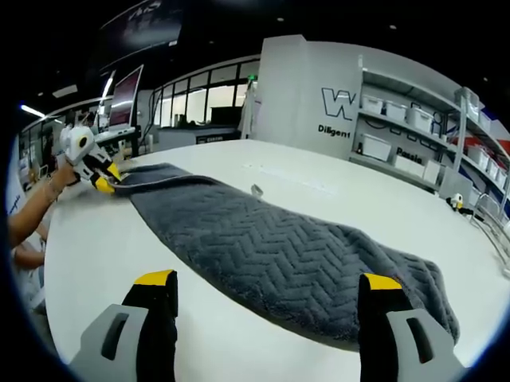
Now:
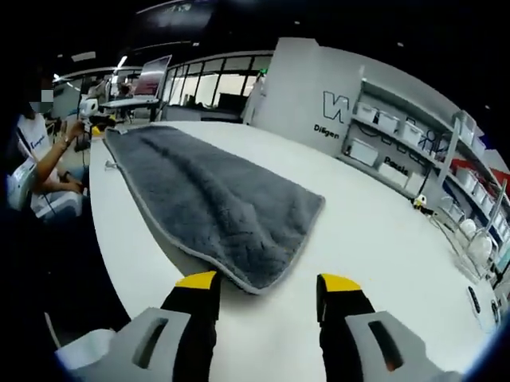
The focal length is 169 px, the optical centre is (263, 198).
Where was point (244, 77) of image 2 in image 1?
[233, 87]
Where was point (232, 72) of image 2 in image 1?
[219, 84]
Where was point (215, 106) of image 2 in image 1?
[208, 122]
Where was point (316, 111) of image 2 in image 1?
[317, 110]
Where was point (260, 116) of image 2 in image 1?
[259, 125]
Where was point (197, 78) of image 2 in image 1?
[184, 96]
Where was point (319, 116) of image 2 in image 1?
[321, 116]
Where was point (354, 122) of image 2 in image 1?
[360, 116]
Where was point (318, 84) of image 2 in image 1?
[314, 82]
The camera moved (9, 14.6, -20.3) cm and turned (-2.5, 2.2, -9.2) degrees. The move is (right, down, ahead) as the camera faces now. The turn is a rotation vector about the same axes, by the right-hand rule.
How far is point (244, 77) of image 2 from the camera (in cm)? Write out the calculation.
Match in image 1: (233, 87)
Lens distortion: too large to triangulate
Depth by eye ≈ 343.9 cm
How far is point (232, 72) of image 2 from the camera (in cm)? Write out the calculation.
Match in image 1: (219, 84)
Lens distortion: too large to triangulate
Depth by eye ≈ 354.5 cm
